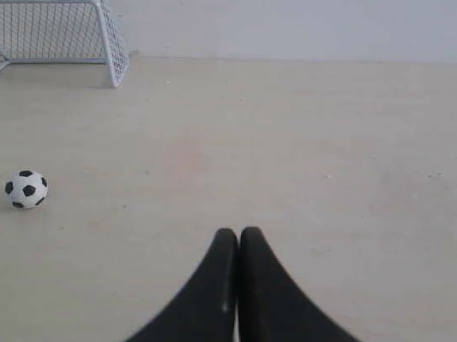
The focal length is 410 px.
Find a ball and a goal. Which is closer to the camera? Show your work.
Ball: pixel (25, 189), depth ≈ 36.7 cm
Goal: pixel (23, 29), depth ≈ 61.9 cm
Depths: 36.7 < 61.9
Answer: ball
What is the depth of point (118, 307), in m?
0.303
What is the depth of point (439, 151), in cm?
45.8
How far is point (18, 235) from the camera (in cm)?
36.0
